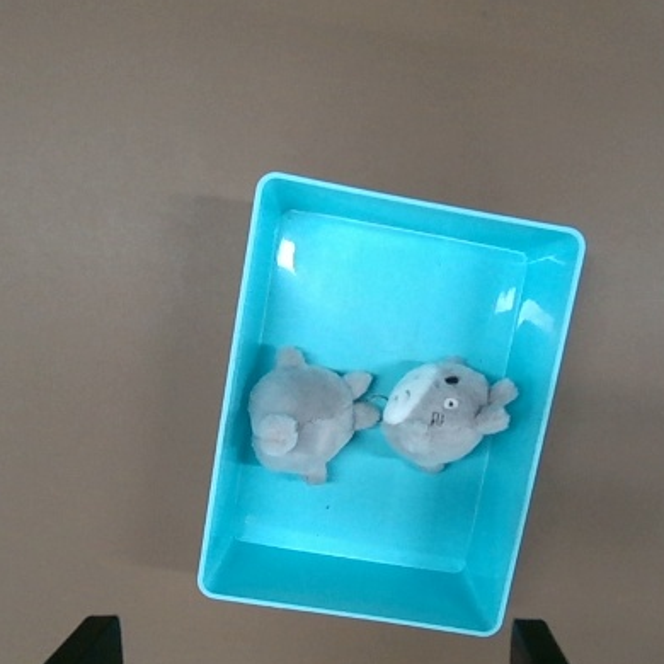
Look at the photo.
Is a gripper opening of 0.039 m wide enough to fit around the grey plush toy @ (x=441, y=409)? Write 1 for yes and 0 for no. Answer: 0
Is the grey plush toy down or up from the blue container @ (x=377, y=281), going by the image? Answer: down
